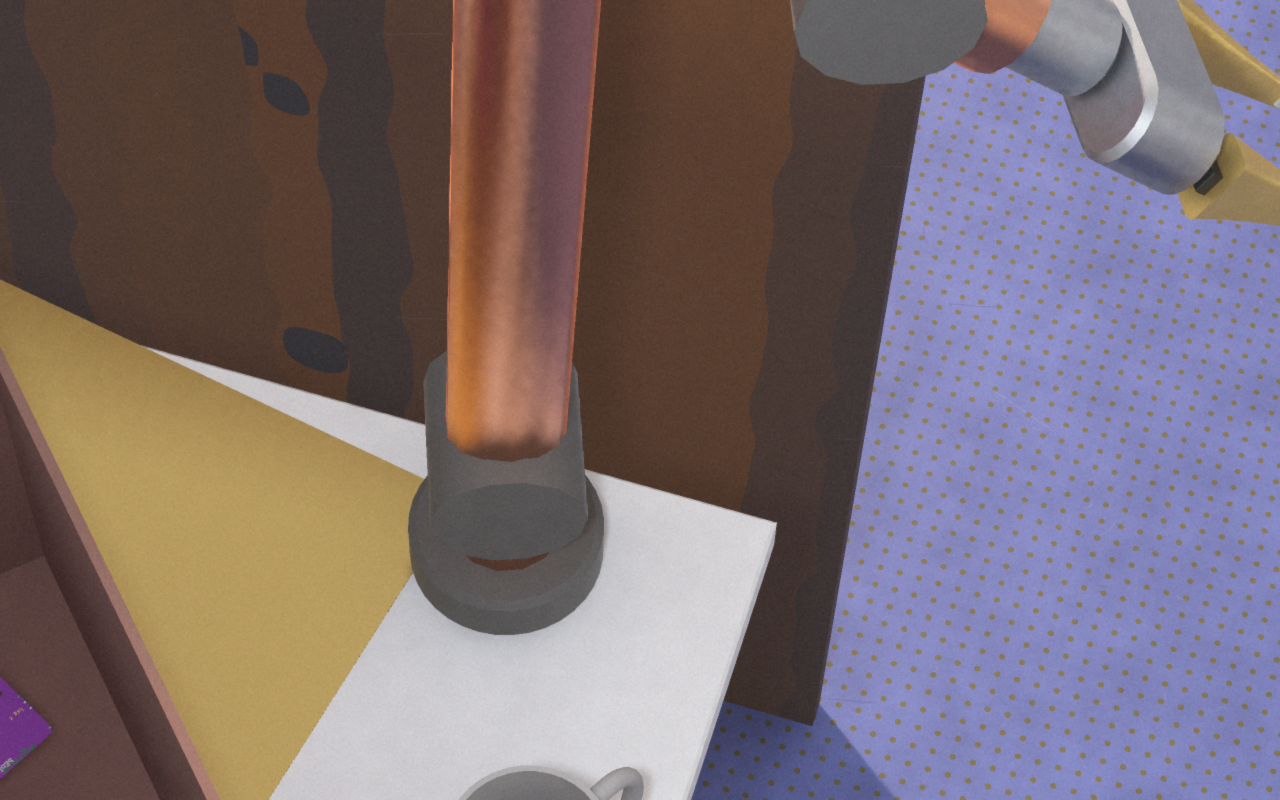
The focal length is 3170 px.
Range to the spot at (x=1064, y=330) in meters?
The spot at (x=1064, y=330) sits about 2.61 m away.
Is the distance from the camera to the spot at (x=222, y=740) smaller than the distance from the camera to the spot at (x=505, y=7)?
no
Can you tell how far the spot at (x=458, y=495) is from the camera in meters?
That's 1.55 m.
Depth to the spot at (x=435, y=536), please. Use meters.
Looks like 1.58 m.
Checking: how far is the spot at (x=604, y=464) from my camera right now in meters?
Roughly 2.18 m.
